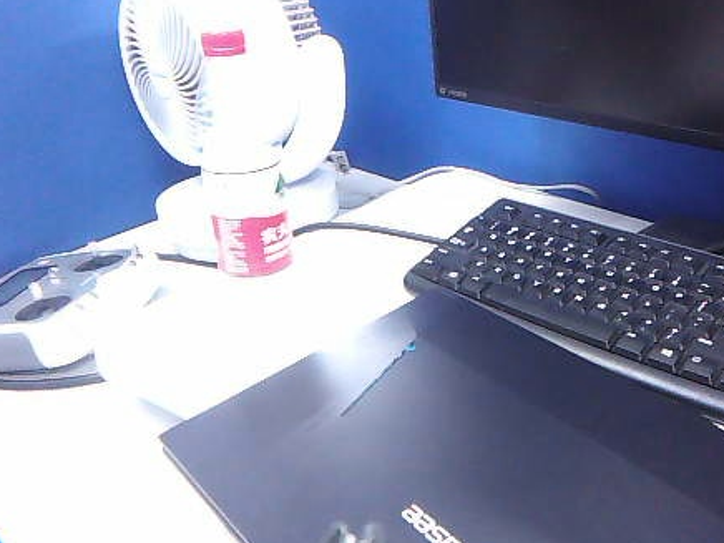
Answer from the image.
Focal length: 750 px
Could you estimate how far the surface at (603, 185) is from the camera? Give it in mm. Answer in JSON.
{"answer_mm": 749}
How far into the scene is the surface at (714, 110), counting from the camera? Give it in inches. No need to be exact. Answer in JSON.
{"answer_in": 20}
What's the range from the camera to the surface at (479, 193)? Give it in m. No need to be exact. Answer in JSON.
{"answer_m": 0.80}
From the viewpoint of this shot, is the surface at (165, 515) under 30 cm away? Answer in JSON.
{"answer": false}
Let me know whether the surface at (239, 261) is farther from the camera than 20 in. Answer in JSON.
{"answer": true}
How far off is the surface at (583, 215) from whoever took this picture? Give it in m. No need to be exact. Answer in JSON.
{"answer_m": 0.73}
